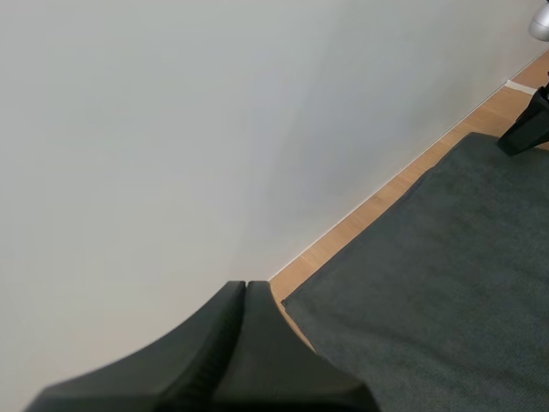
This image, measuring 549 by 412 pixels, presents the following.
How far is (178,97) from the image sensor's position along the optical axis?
28.6 cm

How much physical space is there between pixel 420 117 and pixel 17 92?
42.6 cm

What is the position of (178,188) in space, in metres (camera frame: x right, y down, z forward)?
(-0.089, -0.016, 0.333)

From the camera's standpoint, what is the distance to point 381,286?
16.24 inches

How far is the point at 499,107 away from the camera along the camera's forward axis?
0.498 metres

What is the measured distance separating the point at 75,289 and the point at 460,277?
1.297 ft

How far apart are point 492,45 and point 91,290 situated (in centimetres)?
56.2

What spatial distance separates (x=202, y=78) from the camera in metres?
0.287

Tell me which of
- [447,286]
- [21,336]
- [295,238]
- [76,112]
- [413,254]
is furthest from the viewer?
[295,238]

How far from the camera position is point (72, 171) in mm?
275

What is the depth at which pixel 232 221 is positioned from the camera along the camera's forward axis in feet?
1.285

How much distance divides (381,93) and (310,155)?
108 mm

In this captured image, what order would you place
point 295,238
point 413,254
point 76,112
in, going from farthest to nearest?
point 295,238
point 413,254
point 76,112

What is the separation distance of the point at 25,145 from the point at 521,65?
0.627m

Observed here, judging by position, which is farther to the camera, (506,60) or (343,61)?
(506,60)

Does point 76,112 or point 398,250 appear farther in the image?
point 398,250

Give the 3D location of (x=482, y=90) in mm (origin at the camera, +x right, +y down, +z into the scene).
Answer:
(300, -167, 498)

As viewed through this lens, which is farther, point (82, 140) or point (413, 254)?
point (413, 254)

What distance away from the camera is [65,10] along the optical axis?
22.0 cm

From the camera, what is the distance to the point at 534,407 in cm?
29.3

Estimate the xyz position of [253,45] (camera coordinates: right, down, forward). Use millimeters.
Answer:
(-17, -133, 294)

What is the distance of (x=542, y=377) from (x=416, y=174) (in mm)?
275

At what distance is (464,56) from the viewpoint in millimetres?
439
